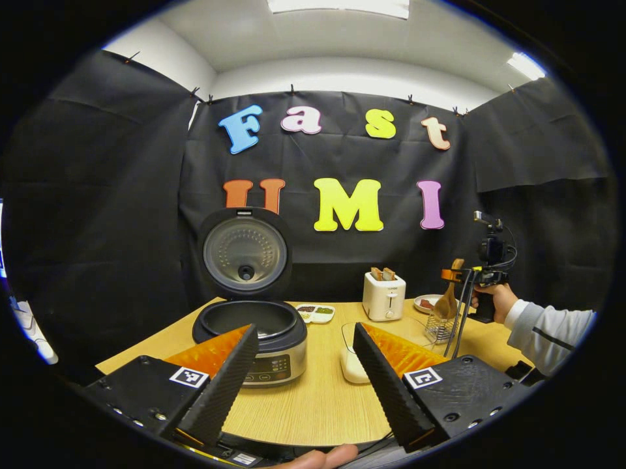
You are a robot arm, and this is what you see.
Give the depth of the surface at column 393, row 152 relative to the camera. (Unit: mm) 1009
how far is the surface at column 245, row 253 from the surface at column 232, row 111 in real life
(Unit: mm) 1081
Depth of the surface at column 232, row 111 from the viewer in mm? 974
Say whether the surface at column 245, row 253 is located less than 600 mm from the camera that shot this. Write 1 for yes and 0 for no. 1
